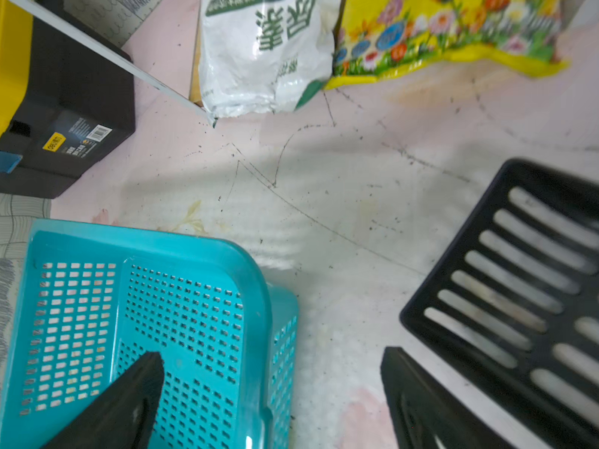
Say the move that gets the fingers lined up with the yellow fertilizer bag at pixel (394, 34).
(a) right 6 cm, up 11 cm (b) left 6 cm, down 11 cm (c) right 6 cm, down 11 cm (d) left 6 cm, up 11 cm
(a) right 6 cm, up 11 cm
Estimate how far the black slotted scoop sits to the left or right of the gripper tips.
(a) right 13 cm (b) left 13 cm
(a) right 13 cm
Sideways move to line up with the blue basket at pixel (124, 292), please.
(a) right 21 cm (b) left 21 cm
(b) left 21 cm
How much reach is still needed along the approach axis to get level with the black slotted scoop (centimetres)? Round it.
4 cm
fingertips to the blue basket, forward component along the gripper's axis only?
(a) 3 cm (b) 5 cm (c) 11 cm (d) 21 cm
(d) 21 cm
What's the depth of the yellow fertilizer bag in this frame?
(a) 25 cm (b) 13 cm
(b) 13 cm
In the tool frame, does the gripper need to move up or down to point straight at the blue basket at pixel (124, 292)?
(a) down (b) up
(a) down
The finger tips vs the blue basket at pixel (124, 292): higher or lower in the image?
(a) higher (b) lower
(b) lower
